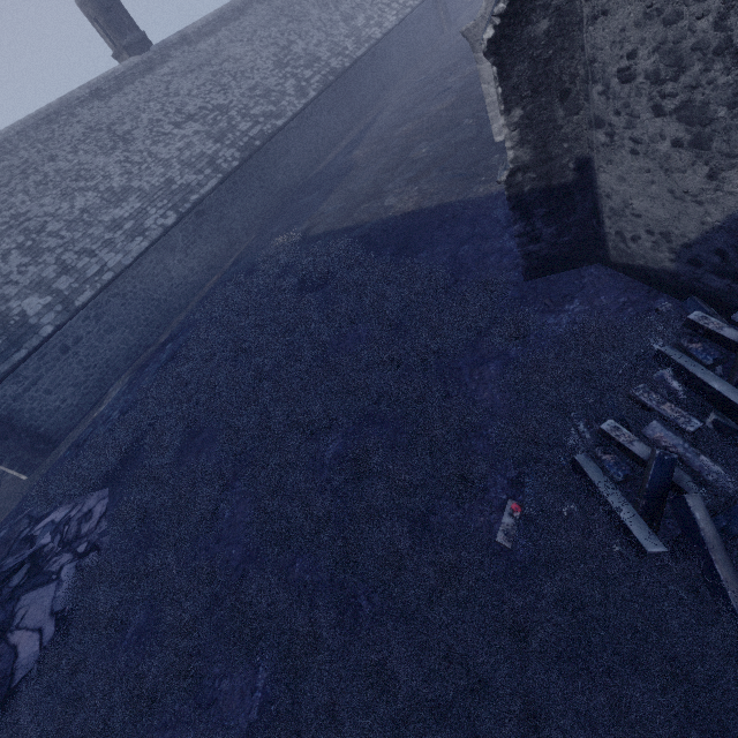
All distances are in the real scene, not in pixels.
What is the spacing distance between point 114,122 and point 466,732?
25782mm

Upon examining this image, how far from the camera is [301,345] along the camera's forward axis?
32.4ft

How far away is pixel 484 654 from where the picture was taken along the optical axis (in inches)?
152

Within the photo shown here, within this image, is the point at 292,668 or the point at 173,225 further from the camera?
the point at 173,225

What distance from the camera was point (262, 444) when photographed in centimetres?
809

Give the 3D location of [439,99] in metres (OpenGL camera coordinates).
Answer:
(3.72, 14.13, -19.36)

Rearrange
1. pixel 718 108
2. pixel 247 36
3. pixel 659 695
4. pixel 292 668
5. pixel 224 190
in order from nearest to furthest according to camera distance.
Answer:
pixel 659 695
pixel 718 108
pixel 292 668
pixel 224 190
pixel 247 36

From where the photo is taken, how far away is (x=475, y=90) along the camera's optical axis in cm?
1745

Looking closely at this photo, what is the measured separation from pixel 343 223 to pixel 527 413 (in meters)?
11.8

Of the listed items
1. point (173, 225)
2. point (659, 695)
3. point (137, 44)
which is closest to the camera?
point (659, 695)

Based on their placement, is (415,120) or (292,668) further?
(415,120)

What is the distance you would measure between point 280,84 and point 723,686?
28462 mm

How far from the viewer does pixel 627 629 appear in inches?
136

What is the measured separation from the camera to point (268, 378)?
9977 mm

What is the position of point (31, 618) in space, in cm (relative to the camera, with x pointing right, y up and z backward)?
(-717, -531, -784)

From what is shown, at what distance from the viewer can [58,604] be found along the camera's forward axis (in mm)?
7902

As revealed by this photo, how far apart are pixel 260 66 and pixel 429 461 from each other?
27.1m

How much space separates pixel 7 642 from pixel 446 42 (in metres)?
40.1

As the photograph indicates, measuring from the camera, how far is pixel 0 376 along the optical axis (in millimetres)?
12828

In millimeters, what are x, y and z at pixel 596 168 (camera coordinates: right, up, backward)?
(3525, 3096, -5711)

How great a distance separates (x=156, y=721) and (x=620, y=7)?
10581 mm

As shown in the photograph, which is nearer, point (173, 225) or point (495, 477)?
point (495, 477)

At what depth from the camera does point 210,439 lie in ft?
30.9
